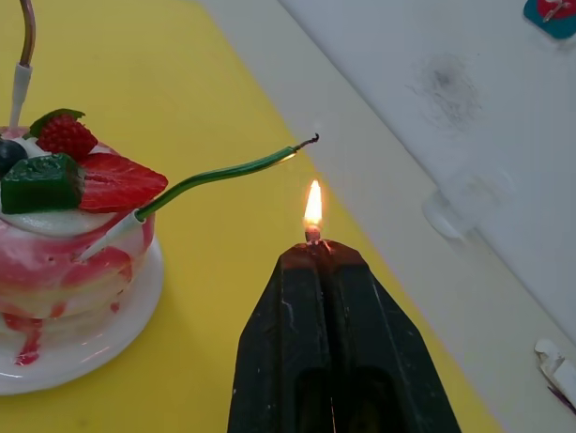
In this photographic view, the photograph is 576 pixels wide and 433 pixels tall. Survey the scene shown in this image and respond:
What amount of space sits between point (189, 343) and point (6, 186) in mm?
121

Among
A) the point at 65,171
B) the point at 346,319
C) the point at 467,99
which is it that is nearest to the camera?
the point at 346,319

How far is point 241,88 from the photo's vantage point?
1.323ft

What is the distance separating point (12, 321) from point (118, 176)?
0.07 metres

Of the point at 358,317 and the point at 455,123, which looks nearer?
the point at 358,317

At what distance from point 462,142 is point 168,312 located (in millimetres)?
494

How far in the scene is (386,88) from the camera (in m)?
0.61

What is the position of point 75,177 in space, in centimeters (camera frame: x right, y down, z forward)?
(-7.8, -1.4, 13.1)

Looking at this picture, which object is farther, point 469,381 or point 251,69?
point 251,69

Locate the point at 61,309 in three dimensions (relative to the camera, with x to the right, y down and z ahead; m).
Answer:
(-0.088, 0.036, 0.138)

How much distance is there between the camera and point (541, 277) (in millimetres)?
490

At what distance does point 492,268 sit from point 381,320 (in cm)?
50.2

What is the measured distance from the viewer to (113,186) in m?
0.14

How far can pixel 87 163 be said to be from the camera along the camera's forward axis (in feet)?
0.47

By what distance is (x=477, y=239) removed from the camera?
52.5 cm

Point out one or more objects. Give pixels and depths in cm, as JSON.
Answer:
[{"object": "short burning match", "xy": [312, 238], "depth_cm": 9.9}]

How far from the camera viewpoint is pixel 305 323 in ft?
0.21

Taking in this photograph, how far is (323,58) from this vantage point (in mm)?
652
